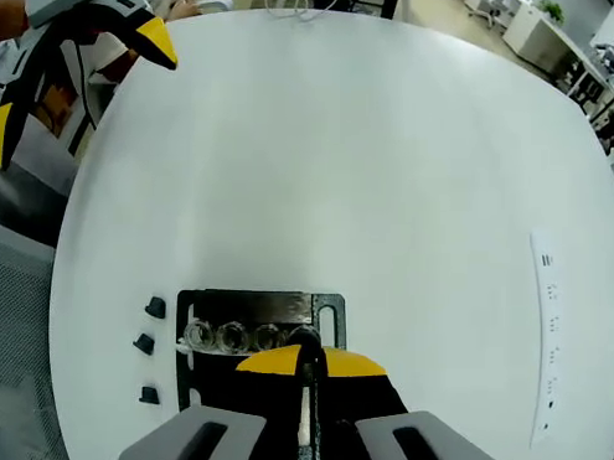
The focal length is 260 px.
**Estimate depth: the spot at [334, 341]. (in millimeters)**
About 199 millimeters from the camera.

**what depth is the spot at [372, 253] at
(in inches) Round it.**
Looks like 9 inches.

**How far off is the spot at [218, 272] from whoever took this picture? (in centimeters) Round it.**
Estimated at 21 centimeters.

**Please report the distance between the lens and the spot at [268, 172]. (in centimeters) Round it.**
Roughly 25 centimeters from the viewpoint.

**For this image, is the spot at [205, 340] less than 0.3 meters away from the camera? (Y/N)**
Y

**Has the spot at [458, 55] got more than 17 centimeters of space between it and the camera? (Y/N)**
Y

